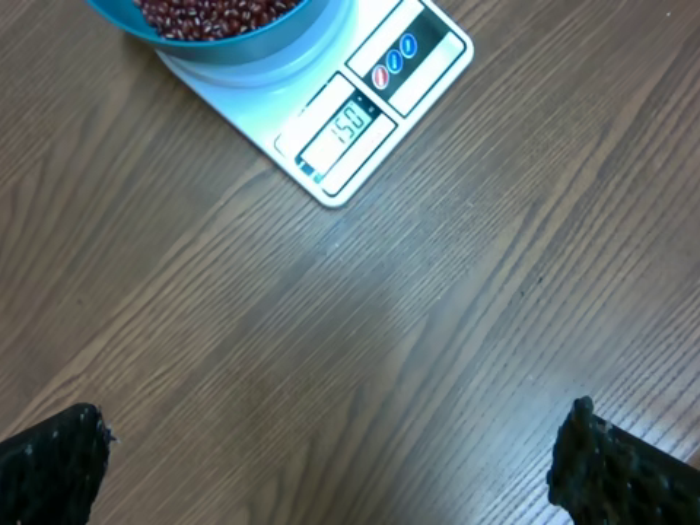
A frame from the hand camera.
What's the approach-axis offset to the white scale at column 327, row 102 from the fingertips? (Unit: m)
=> ~0.265 m
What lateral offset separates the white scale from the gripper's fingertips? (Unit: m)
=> Left 0.007 m
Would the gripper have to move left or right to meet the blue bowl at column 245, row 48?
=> Left
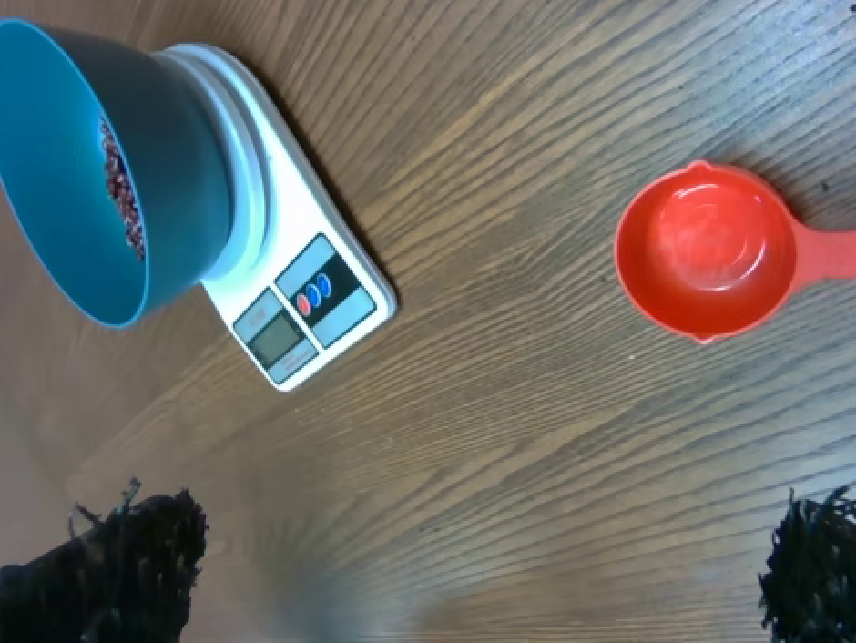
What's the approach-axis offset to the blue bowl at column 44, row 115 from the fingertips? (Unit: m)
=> ~0.307 m
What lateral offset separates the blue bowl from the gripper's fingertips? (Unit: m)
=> Left 0.281 m
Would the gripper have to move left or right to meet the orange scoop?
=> Right
